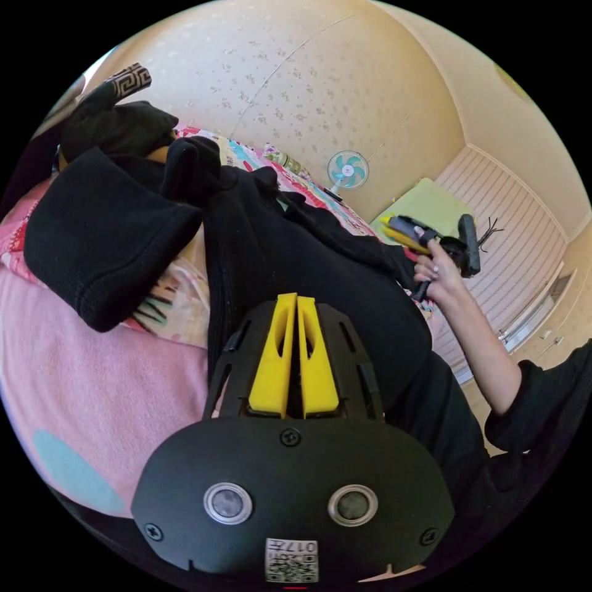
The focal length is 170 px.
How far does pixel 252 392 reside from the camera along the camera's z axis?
65mm

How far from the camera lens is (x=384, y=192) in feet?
6.634

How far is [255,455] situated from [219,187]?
0.290 meters

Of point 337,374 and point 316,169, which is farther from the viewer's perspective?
point 316,169

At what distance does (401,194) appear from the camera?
2.114 metres

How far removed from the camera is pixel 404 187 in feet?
6.580

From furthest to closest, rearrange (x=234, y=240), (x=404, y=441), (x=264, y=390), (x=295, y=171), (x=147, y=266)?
(x=295, y=171) > (x=234, y=240) > (x=147, y=266) > (x=264, y=390) > (x=404, y=441)

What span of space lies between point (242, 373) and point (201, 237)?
14.7 cm

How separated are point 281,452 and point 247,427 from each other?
0.046 feet

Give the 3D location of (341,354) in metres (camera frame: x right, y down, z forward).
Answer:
(0.021, 0.025, 0.081)

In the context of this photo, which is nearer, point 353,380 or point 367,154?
point 353,380

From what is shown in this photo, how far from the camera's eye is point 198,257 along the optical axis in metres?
0.143

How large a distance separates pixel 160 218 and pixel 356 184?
1.886 metres

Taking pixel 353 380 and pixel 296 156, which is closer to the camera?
pixel 353 380

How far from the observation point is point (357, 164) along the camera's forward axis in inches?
52.78

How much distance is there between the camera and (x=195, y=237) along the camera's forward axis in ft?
0.492

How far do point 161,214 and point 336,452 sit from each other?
192 mm

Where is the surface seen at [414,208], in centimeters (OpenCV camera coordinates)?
(169.8, -135.2, 199.7)

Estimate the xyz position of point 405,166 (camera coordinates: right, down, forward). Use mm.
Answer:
(1488, -1868, 1707)

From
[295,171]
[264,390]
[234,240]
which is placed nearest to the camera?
[264,390]

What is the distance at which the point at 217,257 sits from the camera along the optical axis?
0.151 meters

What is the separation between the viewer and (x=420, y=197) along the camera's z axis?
1.944m

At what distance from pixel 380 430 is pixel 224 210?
245 mm
